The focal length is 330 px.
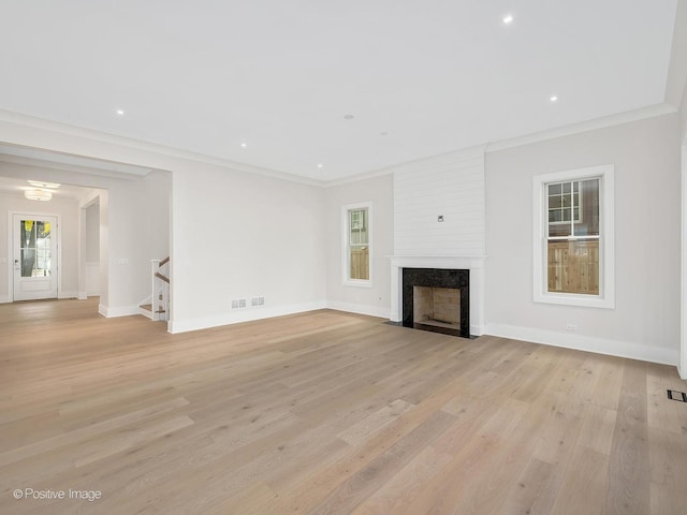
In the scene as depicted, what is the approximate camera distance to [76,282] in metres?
9.91

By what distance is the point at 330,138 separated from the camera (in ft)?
15.6

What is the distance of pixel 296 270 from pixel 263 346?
8.72ft

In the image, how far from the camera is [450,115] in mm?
3992

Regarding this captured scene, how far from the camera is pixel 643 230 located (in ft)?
12.6

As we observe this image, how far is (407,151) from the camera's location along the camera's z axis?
5.41 meters

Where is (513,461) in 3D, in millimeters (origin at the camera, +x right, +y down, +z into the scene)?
(1043, 1254, 2025)

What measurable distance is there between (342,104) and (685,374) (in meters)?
4.47

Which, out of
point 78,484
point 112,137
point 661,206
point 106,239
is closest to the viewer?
point 78,484

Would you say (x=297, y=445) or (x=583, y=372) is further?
(x=583, y=372)

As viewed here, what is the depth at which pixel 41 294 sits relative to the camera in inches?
369

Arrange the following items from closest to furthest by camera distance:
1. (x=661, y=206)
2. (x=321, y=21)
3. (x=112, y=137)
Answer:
(x=321, y=21)
(x=661, y=206)
(x=112, y=137)

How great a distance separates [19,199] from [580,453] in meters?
12.6

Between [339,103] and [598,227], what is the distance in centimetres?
363

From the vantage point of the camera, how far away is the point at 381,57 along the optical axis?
280 cm

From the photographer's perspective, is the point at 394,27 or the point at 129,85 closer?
the point at 394,27

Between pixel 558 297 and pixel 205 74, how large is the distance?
4.95 meters

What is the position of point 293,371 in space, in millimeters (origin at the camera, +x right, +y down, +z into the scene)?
(-542, 1241, 3584)

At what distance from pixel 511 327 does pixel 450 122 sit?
304 cm

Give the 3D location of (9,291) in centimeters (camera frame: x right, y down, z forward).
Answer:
(-891, 90, 880)

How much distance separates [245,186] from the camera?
6223 millimetres

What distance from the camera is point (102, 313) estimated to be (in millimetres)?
7070

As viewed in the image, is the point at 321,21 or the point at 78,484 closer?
the point at 78,484
